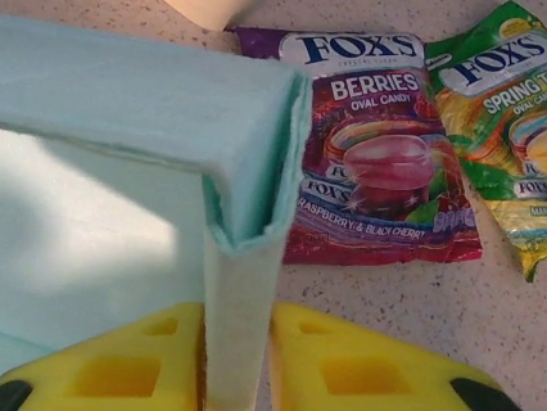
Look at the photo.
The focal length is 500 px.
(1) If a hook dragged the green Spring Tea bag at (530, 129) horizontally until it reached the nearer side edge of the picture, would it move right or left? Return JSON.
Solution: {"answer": "right"}
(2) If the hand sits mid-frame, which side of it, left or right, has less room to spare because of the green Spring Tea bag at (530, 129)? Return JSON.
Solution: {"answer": "right"}
